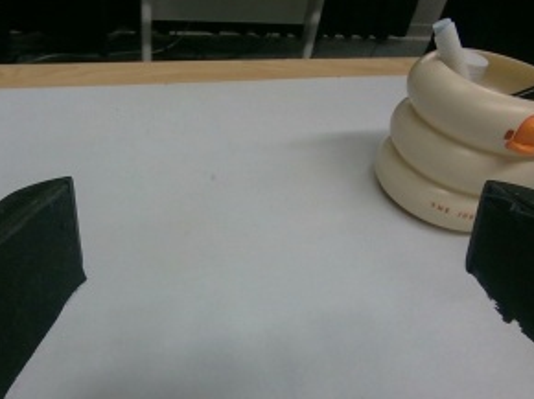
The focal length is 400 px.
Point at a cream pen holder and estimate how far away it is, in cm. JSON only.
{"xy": [472, 135], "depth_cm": 22.9}
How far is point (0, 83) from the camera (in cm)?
39.1
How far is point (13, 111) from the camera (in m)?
0.322
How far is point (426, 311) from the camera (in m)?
0.221
